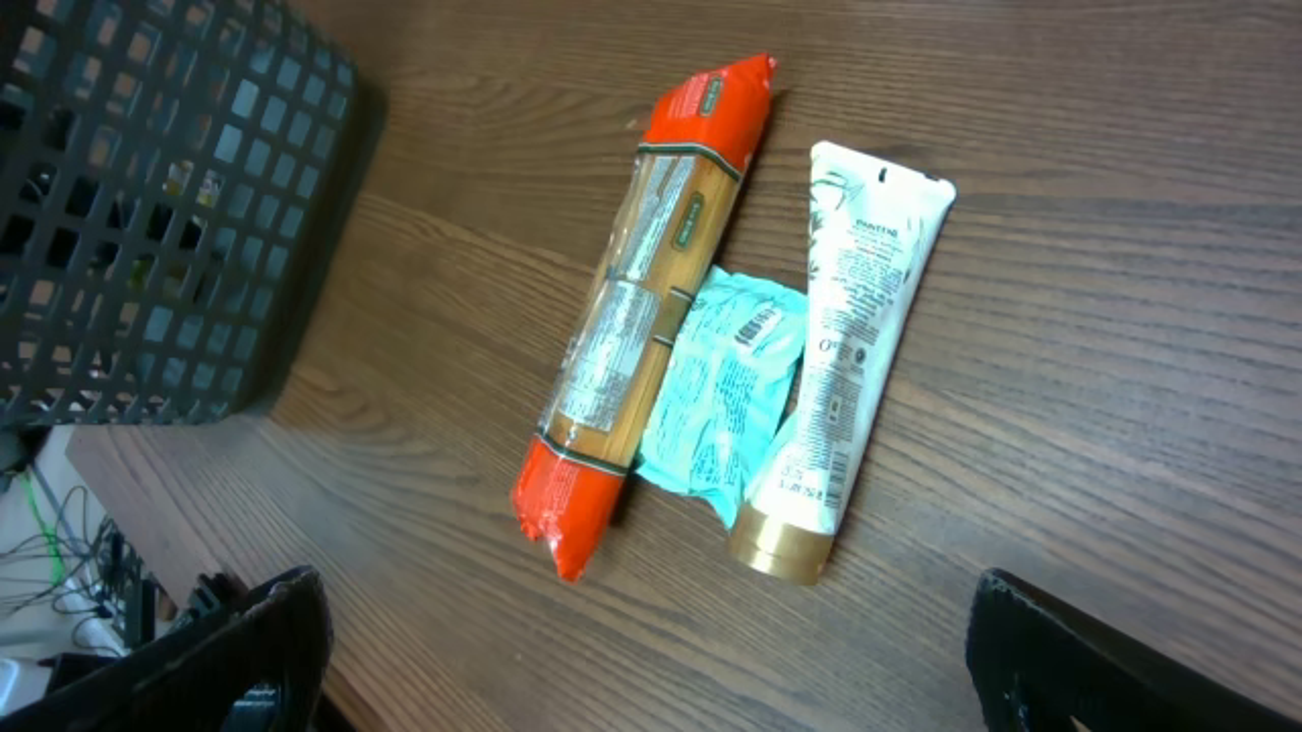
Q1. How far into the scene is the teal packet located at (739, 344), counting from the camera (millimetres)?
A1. Close to 348 millimetres.

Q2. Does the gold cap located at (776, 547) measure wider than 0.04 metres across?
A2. No.

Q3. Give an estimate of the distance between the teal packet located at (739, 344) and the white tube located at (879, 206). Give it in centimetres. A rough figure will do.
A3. My estimate is 10 centimetres.

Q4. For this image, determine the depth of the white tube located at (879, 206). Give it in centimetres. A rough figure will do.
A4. 31 centimetres from the camera.

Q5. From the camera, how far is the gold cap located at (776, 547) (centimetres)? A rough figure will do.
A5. Somewhere near 30 centimetres.

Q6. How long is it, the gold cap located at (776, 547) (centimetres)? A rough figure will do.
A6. About 4 centimetres, I think.

